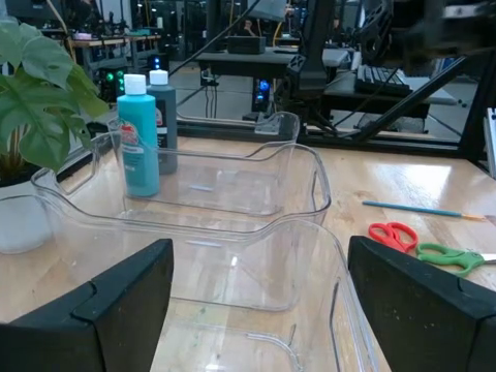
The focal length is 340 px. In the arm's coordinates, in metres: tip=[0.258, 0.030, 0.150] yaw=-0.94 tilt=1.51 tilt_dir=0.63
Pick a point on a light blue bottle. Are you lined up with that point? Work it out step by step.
Light blue bottle: pixel (136, 103)
Going straight down, the gripper lands: below the picture
Offset right in the picture ≈ -0.125 m
Offset up in the picture ≈ 0.337 m
Picture right, in the arm's axes = (cos(yaw), sin(yaw)) = (cos(-0.94), sin(-0.94)) = (0.590, -0.808)
Picture up, in the arm's axes = (-sin(yaw), cos(yaw)) = (0.808, 0.590)
Move = offset right × picture right + offset up × picture up = -0.125 × (0.590, -0.808) + 0.337 × (0.808, 0.590) = (0.199, 0.300) m
Target = tip + move = (0.258, 0.030) + (0.199, 0.300) = (0.457, 0.330) m
Distance to move = √(0.199² + 0.300²) = 0.360 m
Lined up (within 0.02 m)? 0.360 ≥ 0.02, so no
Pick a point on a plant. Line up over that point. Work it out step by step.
Plant: pixel (3, 113)
Going straight down, the gripper lands: below the picture
Offset right in the picture ≈ -0.180 m
Offset up in the picture ≈ 0.159 m
Picture right, in the arm's axes = (cos(yaw), sin(yaw)) = (cos(-0.94), sin(-0.94)) = (0.590, -0.808)
Picture up, in the arm's axes = (-sin(yaw), cos(yaw)) = (0.808, 0.590)
Move = offset right × picture right + offset up × picture up = -0.180 × (0.590, -0.808) + 0.159 × (0.808, 0.590) = (0.022, 0.239) m
Target = tip + move = (0.258, 0.030) + (0.022, 0.239) = (0.280, 0.269) m
Distance to move = √(0.022² + 0.239²) = 0.240 m
Lined up to begin with (within 0.02 m)? 0.240 ≥ 0.02, so no
